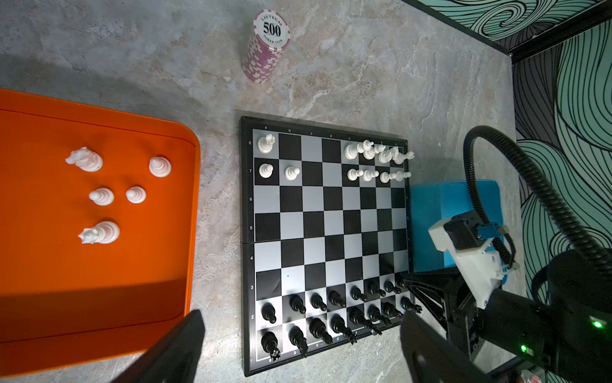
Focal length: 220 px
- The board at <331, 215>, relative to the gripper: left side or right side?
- Right.
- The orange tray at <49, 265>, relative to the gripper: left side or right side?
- Left.
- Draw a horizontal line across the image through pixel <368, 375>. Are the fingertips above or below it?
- In the image, the fingertips are above pixel <368, 375>.
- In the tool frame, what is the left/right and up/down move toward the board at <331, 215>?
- The alignment correction needed for the board at <331, 215> in the gripper's frame is 4.4 cm right and 6.9 cm down.
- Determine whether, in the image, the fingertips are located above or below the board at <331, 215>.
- In the image, the fingertips are below the board at <331, 215>.
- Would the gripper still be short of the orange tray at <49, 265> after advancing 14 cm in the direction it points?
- no
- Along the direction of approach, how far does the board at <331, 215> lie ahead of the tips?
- Around 19.6 cm to go.
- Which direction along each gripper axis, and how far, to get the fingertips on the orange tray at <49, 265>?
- Move the gripper 22.5 cm left, 5.0 cm down and 8.8 cm forward.
